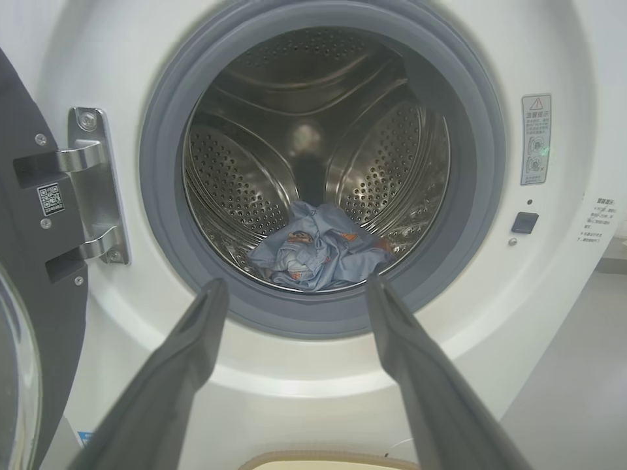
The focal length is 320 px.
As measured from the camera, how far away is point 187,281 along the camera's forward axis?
317mm

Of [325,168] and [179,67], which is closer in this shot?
[179,67]

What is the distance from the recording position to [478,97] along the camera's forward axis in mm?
263

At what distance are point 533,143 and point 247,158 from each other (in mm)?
467

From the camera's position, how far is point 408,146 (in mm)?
614

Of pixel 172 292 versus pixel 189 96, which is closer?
pixel 189 96

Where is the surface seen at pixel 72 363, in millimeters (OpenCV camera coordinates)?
(-202, 107, 250)

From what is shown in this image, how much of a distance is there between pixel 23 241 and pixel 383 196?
1.864 feet

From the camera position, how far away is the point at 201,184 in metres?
0.618

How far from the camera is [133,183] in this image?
0.272 metres

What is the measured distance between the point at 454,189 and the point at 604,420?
753 millimetres

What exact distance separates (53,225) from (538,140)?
0.398 meters

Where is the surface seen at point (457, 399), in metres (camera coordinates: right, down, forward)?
(0.028, 0.032, 0.059)

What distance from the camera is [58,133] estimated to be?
9.44 inches

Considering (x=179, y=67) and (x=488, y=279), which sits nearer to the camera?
(x=179, y=67)

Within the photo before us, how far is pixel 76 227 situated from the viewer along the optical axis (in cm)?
23.6

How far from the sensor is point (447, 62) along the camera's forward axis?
250 millimetres

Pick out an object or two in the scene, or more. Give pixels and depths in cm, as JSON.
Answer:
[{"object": "metal hinge", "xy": [93, 187], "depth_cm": 25.4}, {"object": "steel drum", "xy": [306, 137], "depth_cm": 61.0}]
